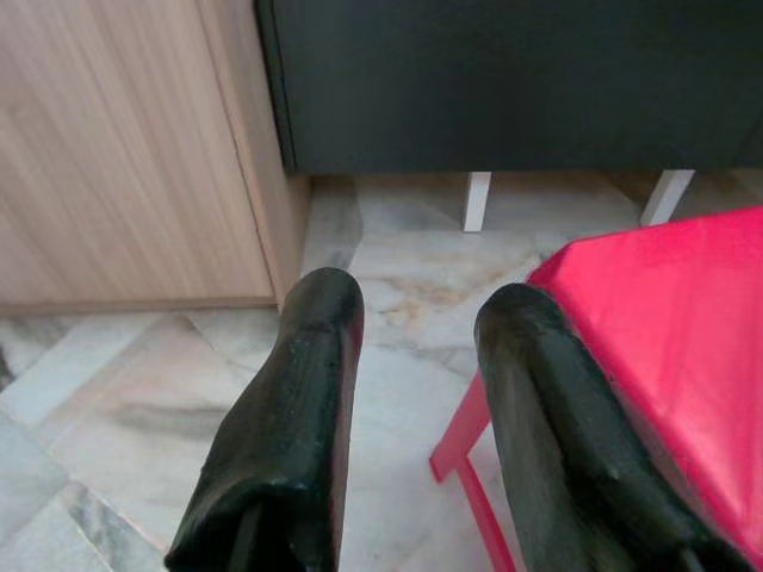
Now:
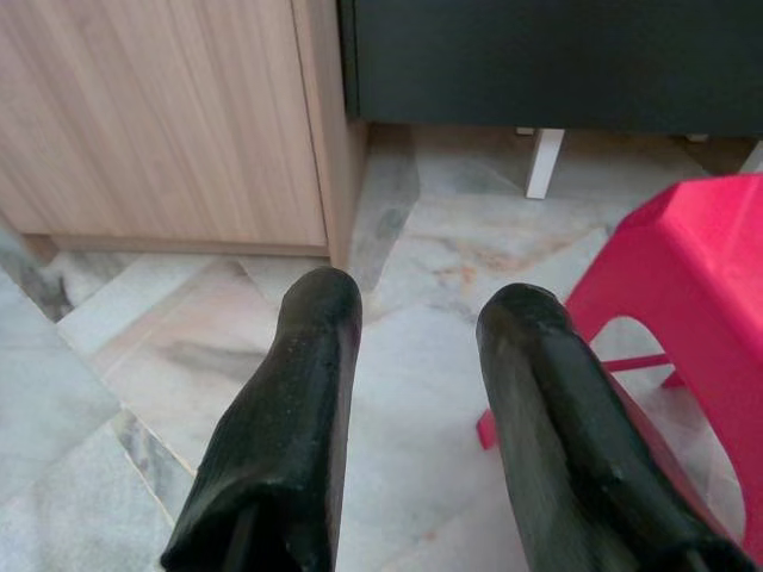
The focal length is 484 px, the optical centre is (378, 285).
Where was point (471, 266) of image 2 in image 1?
[415, 302]
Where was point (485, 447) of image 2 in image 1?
[439, 480]
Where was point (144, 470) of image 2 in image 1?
[98, 543]
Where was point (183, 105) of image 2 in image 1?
[119, 174]
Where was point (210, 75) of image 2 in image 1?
[144, 146]
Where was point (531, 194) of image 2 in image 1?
[468, 229]
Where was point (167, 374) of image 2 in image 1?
[118, 439]
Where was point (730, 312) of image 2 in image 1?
[615, 357]
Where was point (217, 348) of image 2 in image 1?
[169, 407]
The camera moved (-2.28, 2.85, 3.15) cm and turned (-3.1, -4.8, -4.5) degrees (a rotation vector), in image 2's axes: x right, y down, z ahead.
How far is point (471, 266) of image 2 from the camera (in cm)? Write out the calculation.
Same point in image 1: (415, 302)
Lens distortion: small
Corrected for the turn = (415, 302) rotated by (3.1, 4.8, 4.5) degrees = (456, 280)
Parallax in x = 456 - 471 = -15 px
Pixels from centre = 456 - 378 = 78 px
Depth = (focal length * move right - pixels from centre * move ahead) / parallax = (484 * (-2.28) - 78 * 3.15) / (-15) = (-1103.52 - 245.7) / (-15) = -1349.22 / (-15) = 89.9 cm
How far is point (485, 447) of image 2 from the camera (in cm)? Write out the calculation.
Same point in image 1: (439, 480)
Lens distortion: small
Corrected for the turn = (439, 480) rotated by (3.1, 4.8, 4.5) degrees = (465, 458)
Parallax in x = 465 - 485 = -20 px
Pixels from centre = 465 - 378 = 87 px
Depth = (focal length * move right - pixels from centre * move ahead) / parallax = (484 * (-2.28) - 87 * 3.15) / (-20) = (-1103.52 - 274.05) / (-20) = -1377.57 / (-20) = 68.9 cm
